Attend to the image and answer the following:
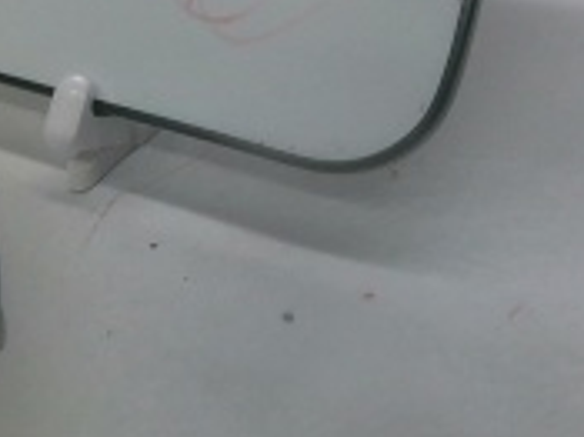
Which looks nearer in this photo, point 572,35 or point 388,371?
point 388,371

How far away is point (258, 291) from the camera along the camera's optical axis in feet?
0.634

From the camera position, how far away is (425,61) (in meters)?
0.179

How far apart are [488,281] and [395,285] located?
0.080ft

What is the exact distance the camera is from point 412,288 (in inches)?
7.57

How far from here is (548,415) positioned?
166mm

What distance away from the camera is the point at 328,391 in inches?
6.77

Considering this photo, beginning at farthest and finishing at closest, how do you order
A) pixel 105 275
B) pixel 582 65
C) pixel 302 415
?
pixel 582 65 → pixel 105 275 → pixel 302 415

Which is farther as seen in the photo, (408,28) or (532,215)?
(532,215)

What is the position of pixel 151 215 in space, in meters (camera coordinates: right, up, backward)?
(-0.042, 0.001, -0.215)

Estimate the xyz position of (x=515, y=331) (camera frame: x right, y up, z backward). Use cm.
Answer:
(5.4, -2.7, -18.2)

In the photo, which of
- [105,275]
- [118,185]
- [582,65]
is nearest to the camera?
[105,275]

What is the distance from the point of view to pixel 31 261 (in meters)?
0.203

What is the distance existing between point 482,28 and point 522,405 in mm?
169

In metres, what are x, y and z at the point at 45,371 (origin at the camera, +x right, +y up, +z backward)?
(-0.060, -0.037, -0.177)

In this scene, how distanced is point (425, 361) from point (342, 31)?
0.278 feet

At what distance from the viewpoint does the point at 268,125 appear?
193 mm

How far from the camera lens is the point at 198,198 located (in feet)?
0.722

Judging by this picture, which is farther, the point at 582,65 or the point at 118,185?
the point at 582,65

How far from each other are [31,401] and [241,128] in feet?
0.283

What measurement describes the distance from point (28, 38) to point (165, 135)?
0.053 metres

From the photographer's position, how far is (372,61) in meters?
0.183

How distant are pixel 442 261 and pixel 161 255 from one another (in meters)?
0.077
